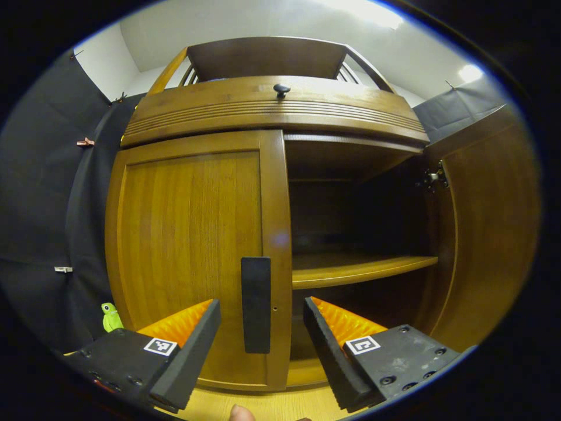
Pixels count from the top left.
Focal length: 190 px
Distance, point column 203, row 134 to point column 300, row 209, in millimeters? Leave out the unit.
446
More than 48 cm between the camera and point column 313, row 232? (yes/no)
Yes
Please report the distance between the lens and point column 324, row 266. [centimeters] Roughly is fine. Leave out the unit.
32
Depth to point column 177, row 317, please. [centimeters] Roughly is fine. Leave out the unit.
9
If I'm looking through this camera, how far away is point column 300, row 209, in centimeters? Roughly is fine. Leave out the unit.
63
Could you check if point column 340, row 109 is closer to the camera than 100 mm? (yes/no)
No
